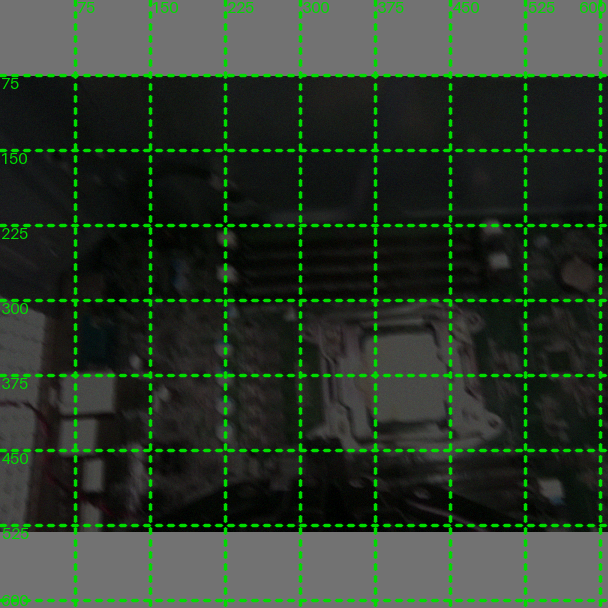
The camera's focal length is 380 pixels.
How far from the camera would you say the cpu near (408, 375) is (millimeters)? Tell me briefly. It's about 193 mm away.
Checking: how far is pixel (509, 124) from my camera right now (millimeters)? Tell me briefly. I'd estimate 153 mm.
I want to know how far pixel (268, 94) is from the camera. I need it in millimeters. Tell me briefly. It's roughly 134 mm from the lens.
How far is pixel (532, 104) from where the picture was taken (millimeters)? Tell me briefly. The camera is 143 mm from pixel (532, 104).
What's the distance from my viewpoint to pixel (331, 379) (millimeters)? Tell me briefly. 196 mm or so.
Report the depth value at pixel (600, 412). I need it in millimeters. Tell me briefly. I'd estimate 202 mm.
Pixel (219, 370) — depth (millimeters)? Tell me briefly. It's 197 mm away.
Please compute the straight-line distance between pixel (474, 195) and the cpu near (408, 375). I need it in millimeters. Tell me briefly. Approximately 106 mm.
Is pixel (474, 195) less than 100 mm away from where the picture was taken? no
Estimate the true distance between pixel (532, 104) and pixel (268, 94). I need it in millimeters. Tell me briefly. Best guess: 101 mm.
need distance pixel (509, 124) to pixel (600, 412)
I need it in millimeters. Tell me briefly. Somewhere around 160 mm.
